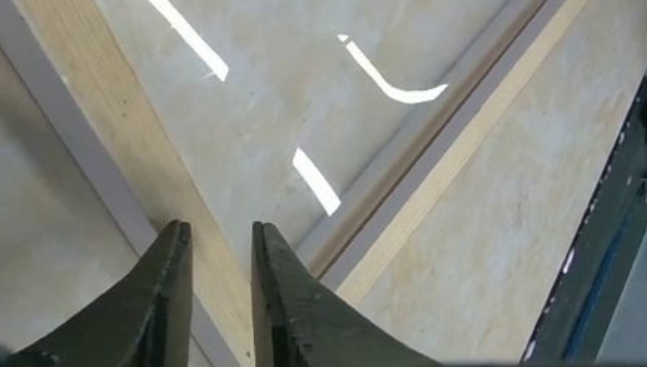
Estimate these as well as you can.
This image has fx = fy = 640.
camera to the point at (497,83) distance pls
approximately 27.3 centimeters
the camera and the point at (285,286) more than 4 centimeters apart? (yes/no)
yes
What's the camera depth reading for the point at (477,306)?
approximately 35.0 centimeters
